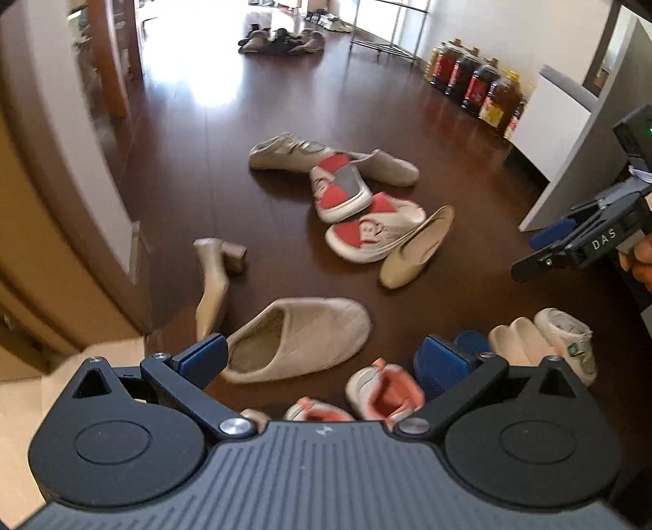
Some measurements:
How far back from the lens is pixel (103, 210)? Measure in metres. Number only.
0.376
Estimate the true distance between pixel (142, 336) and pixel (500, 166). Measure in metres. Number only.
1.302
Say whether pixel (454, 434) is located less than 0.023 m from the camera that shot this.
nope
How far back from the lens is pixel (246, 82)? Measure in metres. Number only.
1.206
Pixel (361, 391) is how far from pixel (454, 434)? Measure in metres. Number only.
0.441
Taking 0.4 m as the threshold, is pixel (500, 166) beyond it from the camera?
yep
What is the depth value of pixel (196, 81)? Measure in metres. Number only.
1.203
Can you tell how far pixel (142, 336) is from the camera? Measure in metres. Number only.
0.481
